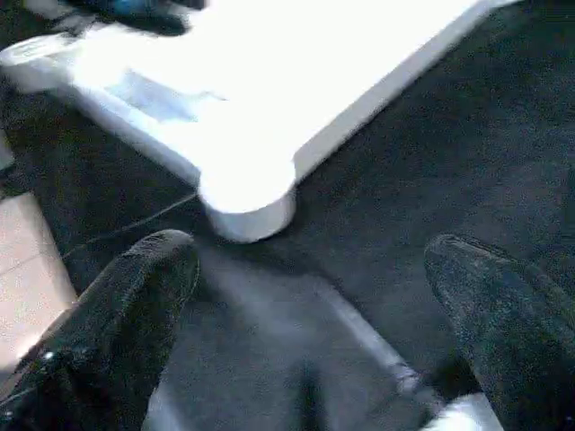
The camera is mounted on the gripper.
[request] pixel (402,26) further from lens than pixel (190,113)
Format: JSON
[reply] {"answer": true}
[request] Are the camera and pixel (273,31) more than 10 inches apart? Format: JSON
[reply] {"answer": true}
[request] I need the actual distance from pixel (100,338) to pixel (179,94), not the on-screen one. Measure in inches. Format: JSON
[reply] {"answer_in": 12.7}
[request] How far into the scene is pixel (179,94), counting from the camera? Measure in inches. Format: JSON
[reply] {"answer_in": 13.4}
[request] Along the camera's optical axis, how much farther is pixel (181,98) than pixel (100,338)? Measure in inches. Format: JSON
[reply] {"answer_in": 11.2}
